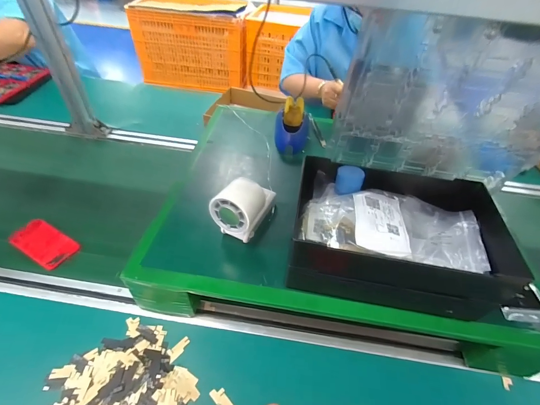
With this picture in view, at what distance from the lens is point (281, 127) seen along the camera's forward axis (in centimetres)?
61.0

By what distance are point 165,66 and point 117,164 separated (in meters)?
1.091

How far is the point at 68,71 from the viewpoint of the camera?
0.679 m

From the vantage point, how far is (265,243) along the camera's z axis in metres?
0.451

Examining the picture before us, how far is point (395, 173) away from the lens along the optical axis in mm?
479

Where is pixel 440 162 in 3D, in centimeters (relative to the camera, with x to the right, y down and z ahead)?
(23.4, -5.5, 39.9)

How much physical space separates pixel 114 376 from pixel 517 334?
0.541 meters

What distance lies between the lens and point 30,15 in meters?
0.583

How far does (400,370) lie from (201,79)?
1.766 meters

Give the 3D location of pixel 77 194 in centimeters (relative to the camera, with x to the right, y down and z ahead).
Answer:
(-54.3, -2.2, 81.7)

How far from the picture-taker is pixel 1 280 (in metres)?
0.486

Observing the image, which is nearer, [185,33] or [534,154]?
[534,154]

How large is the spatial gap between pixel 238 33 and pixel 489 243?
1.601m

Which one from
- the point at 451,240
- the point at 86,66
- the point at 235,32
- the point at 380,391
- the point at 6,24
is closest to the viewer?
the point at 451,240

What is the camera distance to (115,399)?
1.241ft

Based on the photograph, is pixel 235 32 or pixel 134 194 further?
pixel 235 32

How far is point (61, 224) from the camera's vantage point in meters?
0.802

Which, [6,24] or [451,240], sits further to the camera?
[6,24]

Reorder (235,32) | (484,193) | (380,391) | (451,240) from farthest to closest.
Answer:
(235,32)
(380,391)
(484,193)
(451,240)

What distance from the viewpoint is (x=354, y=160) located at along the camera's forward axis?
428 millimetres

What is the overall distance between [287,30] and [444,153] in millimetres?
1417

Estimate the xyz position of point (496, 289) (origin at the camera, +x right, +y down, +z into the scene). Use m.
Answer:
(0.257, 0.098, 0.329)

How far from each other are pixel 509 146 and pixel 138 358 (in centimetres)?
56.4
